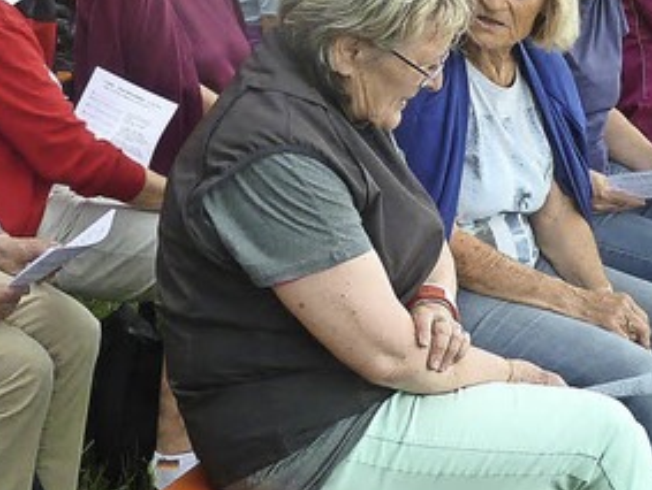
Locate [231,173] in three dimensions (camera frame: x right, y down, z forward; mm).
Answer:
(-158, -120, 2436)

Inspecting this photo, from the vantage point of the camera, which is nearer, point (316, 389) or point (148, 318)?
point (316, 389)

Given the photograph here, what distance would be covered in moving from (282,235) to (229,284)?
151mm

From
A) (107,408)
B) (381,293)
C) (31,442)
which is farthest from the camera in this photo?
(107,408)

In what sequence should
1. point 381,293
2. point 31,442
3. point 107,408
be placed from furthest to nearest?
point 107,408
point 31,442
point 381,293

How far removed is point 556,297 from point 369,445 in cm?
89

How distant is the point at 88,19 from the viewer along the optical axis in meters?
3.93

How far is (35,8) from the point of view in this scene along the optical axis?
195 inches

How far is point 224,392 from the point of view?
2545 millimetres

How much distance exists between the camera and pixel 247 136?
2451mm

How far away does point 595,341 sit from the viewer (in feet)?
10.2

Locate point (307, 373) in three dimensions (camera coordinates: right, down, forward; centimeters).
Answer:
(-3, 22, 254)

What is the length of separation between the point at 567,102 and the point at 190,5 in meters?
1.11

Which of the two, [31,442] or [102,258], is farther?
[102,258]

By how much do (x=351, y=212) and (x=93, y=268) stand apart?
135 centimetres

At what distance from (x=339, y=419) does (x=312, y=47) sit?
67 centimetres

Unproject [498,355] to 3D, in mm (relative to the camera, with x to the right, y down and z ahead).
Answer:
(360, 230, 3075)

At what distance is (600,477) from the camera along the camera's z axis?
8.54 ft

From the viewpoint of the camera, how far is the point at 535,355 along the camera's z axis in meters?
3.10

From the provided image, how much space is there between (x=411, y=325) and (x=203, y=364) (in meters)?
0.37

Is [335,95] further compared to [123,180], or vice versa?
[123,180]

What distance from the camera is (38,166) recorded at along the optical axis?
11.4ft

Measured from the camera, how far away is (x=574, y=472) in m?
2.59
